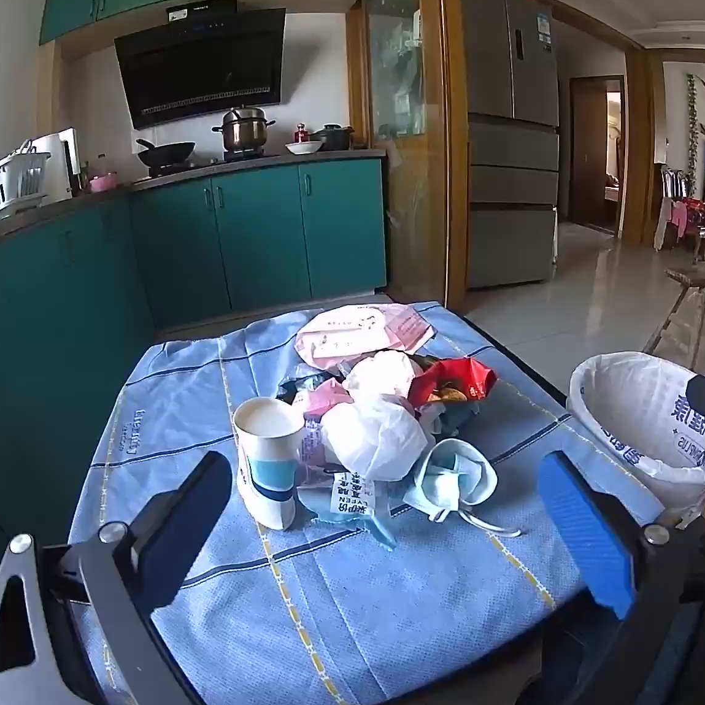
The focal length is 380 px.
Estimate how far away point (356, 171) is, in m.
1.72
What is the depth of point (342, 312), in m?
0.38
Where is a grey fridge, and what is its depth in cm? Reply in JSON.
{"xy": [513, 83], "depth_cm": 156.6}
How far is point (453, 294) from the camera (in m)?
1.67
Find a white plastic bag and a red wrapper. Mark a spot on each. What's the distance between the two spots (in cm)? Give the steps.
White plastic bag: pixel (373, 435), depth ≈ 26.1 cm
Red wrapper: pixel (448, 379), depth ≈ 32.2 cm
Difference across the image ≈ 7.2 cm
Depth difference = 32.2 − 26.1 = 6.1 cm
Total distance = √(difference across the image² + depth difference²) = √(7.2² + 6.1²) = 9.4 cm
